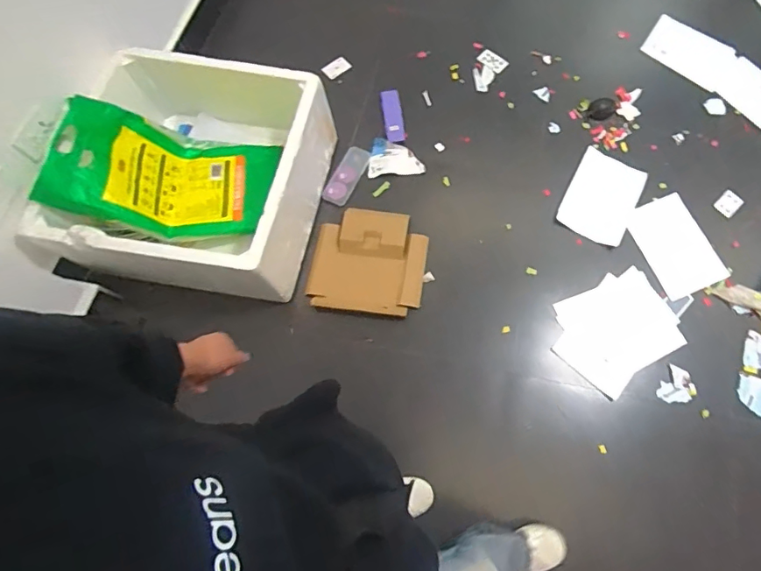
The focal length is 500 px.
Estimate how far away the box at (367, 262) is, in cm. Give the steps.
Opposite edges: (310, 265), (426, 264)
Physical size: about 32.4 cm
Size in pixels = sqrt((426 - 310)^2 + (265 - 264)^2) = 116 px
Distance = focal length * physical size / size in pixels = 500 * 32.4 / 116 = 139.7 cm
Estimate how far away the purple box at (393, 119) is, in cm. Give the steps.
Opposite edges: (388, 90), (397, 143)
Physical size: about 17.1 cm
Size in pixels = sqrt((397 - 388)^2 + (143 - 90)^2) = 54 px
Distance = focal length * physical size / size in pixels = 500 * 17.1 / 54 = 158.3 cm
